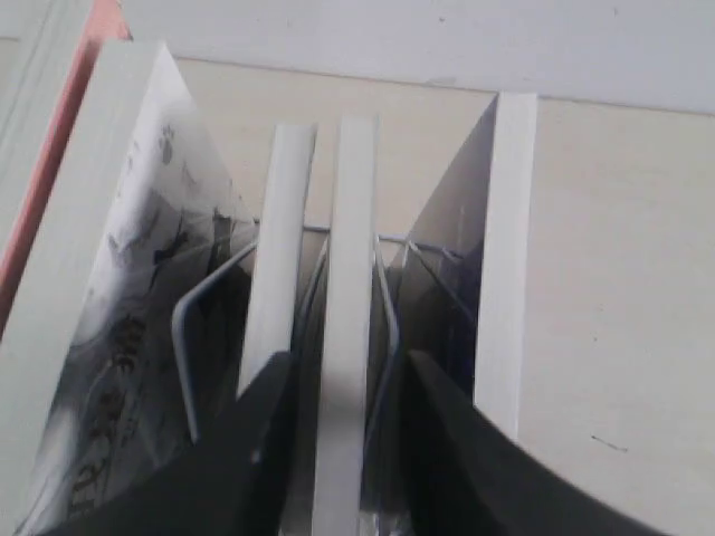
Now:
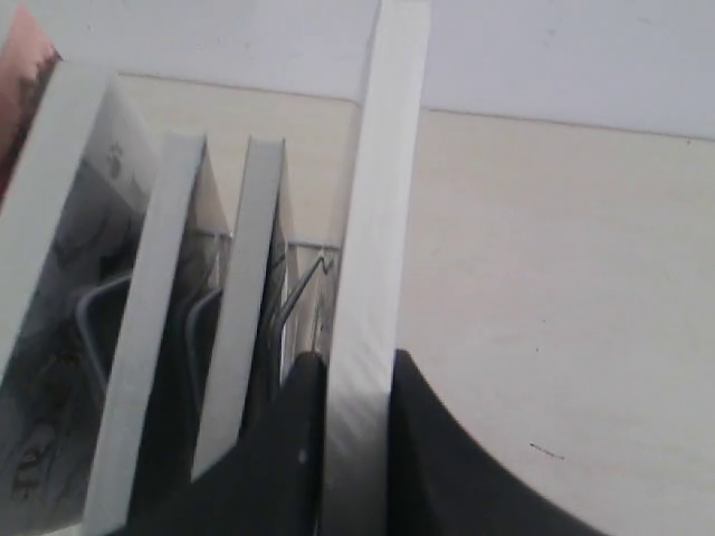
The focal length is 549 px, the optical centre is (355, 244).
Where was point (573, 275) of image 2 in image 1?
[628, 263]
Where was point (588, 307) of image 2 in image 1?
[644, 296]
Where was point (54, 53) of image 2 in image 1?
[127, 33]
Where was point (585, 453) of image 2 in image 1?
[648, 444]
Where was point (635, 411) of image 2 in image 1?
[695, 400]
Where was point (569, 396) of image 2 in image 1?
[629, 387]
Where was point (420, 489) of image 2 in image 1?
on the gripper
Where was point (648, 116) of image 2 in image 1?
[700, 100]
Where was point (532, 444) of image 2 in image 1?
[593, 437]
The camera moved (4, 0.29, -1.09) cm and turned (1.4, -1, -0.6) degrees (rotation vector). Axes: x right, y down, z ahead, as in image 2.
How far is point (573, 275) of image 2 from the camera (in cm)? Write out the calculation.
Same point in image 1: (628, 263)
Lens distortion: small
Without the rotation = (628, 263) rotated by (-1.4, 1, 0.6) degrees = (640, 280)
Parallax in x = 640 − 573 = 67 px
Pixels from centre = 640 − 355 = 285 px
Depth = (focal length × move right − pixels from centre × move ahead) ÷ parallax = (549 × 4 − 285 × (-1.09)) ÷ 67 = (2196 − (-310.65)) ÷ 67 = 2506.65 ÷ 67 = 37.4 cm
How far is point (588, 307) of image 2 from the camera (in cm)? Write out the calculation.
Same point in image 1: (644, 296)
Lens distortion: small
Without the rotation = (644, 296) rotated by (-1.4, 1, 0.6) degrees = (657, 313)
Parallax in x = 657 − 588 = 69 px
Pixels from centre = 657 − 355 = 302 px
Depth = (focal length × move right − pixels from centre × move ahead) ÷ parallax = (549 × 4 − 302 × (-1.09)) ÷ 69 = (2196 − (-329.18)) ÷ 69 = 2525.18 ÷ 69 = 36.6 cm
